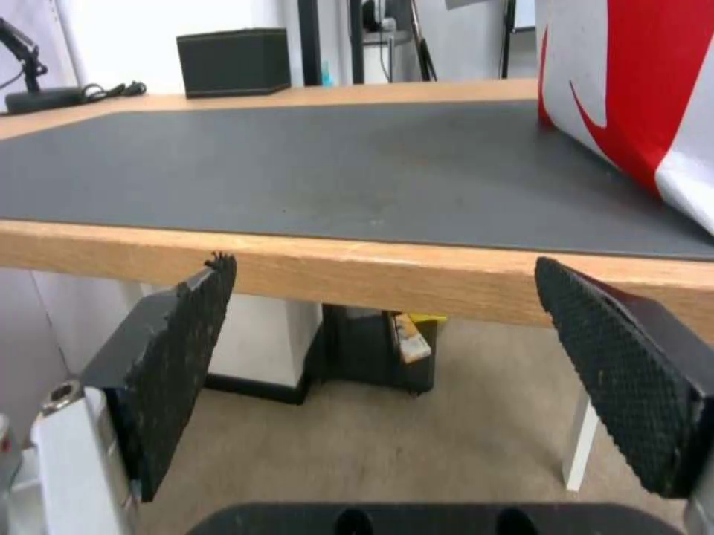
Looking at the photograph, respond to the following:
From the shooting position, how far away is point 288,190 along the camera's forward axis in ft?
1.032

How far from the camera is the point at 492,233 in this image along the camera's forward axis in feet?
0.783

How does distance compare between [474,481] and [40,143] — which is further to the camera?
[474,481]

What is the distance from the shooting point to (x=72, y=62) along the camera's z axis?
3.113 feet

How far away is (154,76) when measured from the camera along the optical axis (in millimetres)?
924

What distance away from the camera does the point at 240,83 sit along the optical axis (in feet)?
2.466

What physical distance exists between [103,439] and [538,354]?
143.6 cm

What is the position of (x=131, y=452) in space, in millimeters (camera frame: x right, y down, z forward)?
(-46, 28, 73)

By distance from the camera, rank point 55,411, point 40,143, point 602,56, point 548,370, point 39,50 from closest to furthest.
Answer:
point 55,411
point 602,56
point 40,143
point 39,50
point 548,370

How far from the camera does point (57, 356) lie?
1.203 m

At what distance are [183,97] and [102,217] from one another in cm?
61.3

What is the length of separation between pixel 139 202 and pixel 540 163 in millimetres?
362

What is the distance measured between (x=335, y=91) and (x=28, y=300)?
1085mm

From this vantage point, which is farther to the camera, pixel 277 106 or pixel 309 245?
pixel 277 106

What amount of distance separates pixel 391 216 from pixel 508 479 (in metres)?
0.906

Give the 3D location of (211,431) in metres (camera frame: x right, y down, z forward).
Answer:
(-0.464, 0.388, 1.147)

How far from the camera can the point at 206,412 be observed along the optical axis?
1207 millimetres

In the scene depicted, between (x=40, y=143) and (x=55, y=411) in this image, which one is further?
(x=40, y=143)

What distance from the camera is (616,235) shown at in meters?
0.226

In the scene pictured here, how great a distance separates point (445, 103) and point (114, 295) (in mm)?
1100

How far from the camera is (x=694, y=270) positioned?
0.658 ft

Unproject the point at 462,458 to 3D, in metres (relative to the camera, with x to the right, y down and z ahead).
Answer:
(0.295, 0.399, 1.014)

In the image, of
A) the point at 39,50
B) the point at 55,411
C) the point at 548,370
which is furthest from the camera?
the point at 548,370
